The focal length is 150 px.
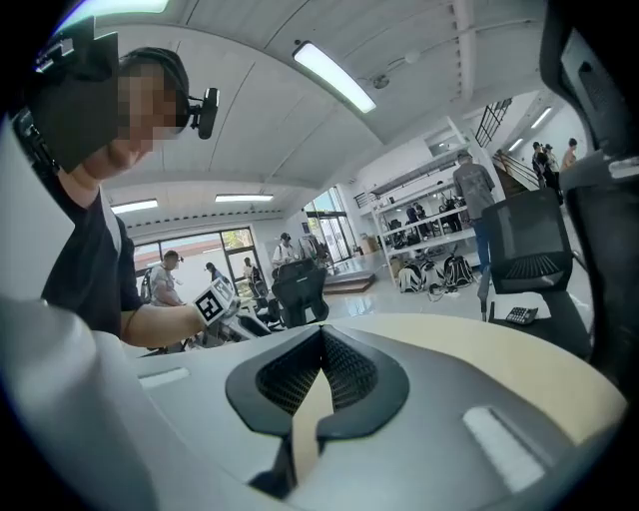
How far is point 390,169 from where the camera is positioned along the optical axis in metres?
6.43

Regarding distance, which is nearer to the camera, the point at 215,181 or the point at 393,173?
the point at 215,181

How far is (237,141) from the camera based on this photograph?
1.69 m

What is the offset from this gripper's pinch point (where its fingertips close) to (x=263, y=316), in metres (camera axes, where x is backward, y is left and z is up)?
(-1.948, 0.851, -0.894)

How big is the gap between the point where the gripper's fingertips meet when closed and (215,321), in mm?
295

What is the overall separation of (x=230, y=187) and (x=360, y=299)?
344.7 cm

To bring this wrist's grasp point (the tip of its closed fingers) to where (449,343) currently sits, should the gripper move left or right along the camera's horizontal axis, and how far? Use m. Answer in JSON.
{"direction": "right", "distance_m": 0.289}

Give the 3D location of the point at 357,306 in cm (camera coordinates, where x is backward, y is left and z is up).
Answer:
(-242.7, -62.4, -91.1)

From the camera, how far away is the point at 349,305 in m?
2.60

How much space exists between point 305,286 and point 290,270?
7.81 inches

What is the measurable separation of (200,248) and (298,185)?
3138 millimetres

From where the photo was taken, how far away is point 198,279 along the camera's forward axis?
3.32 m

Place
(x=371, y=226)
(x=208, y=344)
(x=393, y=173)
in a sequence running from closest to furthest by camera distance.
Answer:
(x=208, y=344)
(x=371, y=226)
(x=393, y=173)

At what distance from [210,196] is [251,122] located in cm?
195.0

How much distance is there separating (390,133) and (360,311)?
11.218ft

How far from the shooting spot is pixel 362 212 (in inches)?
214.85

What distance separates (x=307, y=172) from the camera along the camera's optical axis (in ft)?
10.50

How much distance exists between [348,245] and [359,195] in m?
1.95

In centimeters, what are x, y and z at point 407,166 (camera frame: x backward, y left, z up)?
(-621.2, -426.8, 428.2)

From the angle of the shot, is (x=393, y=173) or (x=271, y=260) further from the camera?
(x=393, y=173)

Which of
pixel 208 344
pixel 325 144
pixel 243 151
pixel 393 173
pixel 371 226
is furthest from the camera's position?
pixel 393 173

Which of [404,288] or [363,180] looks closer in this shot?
[404,288]

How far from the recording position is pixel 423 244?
2233 millimetres

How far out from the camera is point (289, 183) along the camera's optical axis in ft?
10.30

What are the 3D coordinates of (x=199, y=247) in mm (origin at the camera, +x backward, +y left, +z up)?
(-3478, 3342, 167)

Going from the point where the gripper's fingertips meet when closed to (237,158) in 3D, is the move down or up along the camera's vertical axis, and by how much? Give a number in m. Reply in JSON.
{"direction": "up", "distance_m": 1.587}

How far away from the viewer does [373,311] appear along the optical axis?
205.3cm
